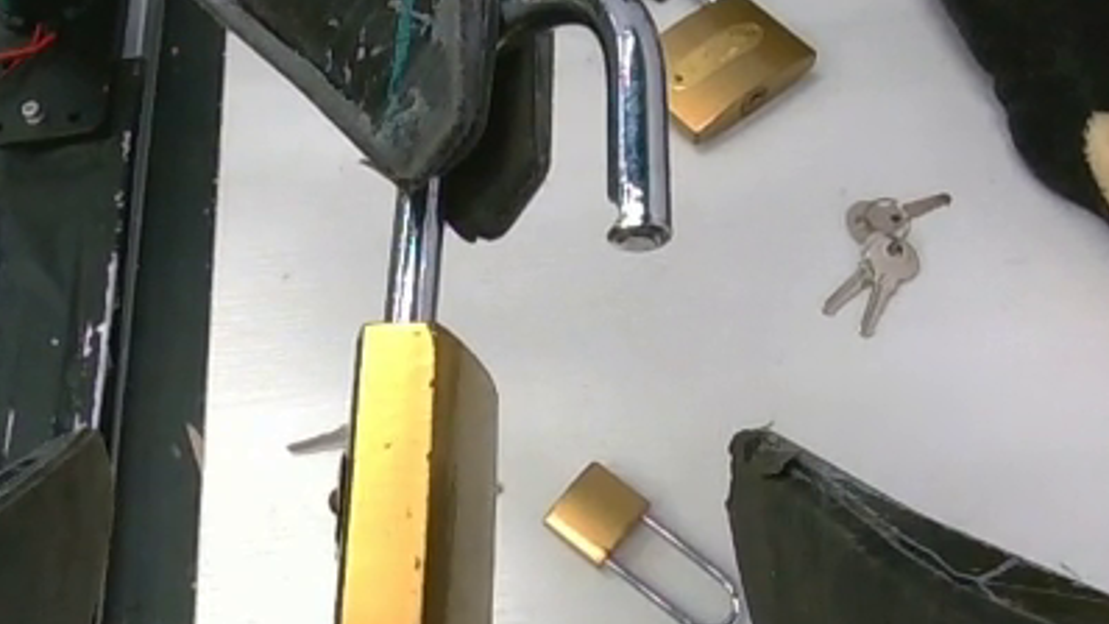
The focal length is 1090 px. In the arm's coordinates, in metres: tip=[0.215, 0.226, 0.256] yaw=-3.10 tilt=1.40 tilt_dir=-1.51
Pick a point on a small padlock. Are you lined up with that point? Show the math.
Small padlock: pixel (422, 458)
Spot straight below the gripper: (418, 452)
Gap right in the image ≈ 0.004 m
Gap up in the image ≈ -0.014 m
Image right, in the arm's axes = (cos(yaw), sin(yaw)) = (cos(-3.10), sin(-3.10)) = (-0.999, -0.042)
Image up, in the arm's axes = (-sin(yaw), cos(yaw)) = (0.042, -0.999)
Move = gap right × image right + gap up × image up = 0.004 × (-0.999, -0.042) + (-0.014) × (0.042, -0.999) = (-0.005, 0.014) m
Goal = tip + move = (0.215, 0.226) + (-0.005, 0.014) = (0.210, 0.240) m
Length of the move = √((-0.005)² + 0.014²) = 0.015 m
Lined up (within 0.02 m)? 0.015 < 0.02, so yes
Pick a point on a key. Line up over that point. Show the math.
Key: pixel (873, 215)
Spot straight below the gripper: (418, 452)
Gap right in the image ≈ 0.149 m
Gap up in the image ≈ 0.191 m
Image right, in the arm's axes = (cos(yaw), sin(yaw)) = (cos(-3.10), sin(-3.10)) = (-0.999, -0.042)
Image up, in the arm's axes = (-sin(yaw), cos(yaw)) = (0.042, -0.999)
Move = gap right × image right + gap up × image up = 0.149 × (-0.999, -0.042) + 0.191 × (0.042, -0.999) = (-0.141, -0.197) m
Goal = tip + move = (0.215, 0.226) + (-0.141, -0.197) = (0.074, 0.029) m
Length of the move = √((-0.141)² + (-0.197)²) = 0.242 m
Lined up before the move (within 0.02 m)? 0.242 ≥ 0.02, so no
